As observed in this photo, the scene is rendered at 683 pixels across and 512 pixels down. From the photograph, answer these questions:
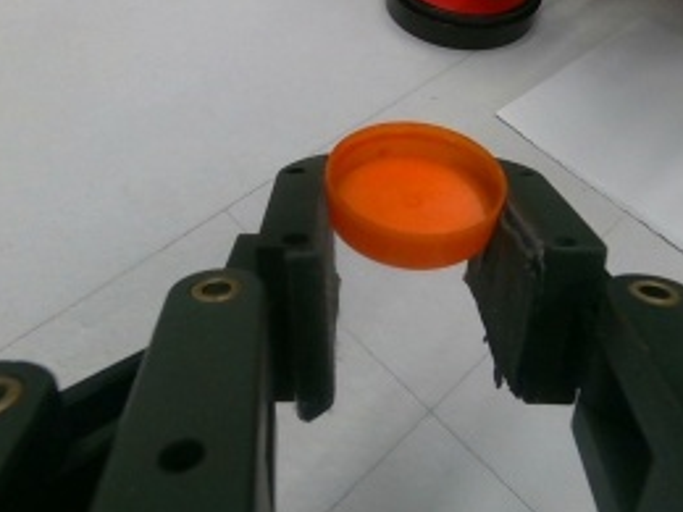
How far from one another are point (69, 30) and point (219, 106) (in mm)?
80

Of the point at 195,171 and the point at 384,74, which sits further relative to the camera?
the point at 384,74

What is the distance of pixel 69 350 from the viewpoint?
0.160m

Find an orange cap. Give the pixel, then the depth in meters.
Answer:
(413, 192), 0.105 meters

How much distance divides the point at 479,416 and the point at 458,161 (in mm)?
76

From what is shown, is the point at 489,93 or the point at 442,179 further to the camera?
the point at 489,93

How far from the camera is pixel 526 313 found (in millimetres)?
85

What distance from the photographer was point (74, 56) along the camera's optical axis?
23.2 centimetres

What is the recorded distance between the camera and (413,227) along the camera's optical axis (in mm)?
98

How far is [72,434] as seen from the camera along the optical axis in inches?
2.67

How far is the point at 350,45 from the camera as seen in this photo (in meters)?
0.241

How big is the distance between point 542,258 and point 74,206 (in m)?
0.159

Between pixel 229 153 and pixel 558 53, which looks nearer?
pixel 229 153

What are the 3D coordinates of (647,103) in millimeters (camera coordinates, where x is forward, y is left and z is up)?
(224, -124, 62)

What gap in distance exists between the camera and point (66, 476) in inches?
2.48

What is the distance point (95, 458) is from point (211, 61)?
196 millimetres

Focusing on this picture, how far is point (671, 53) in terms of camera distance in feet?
0.803

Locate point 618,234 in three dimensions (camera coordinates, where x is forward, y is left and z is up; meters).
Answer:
(0.187, -0.093, 0.007)
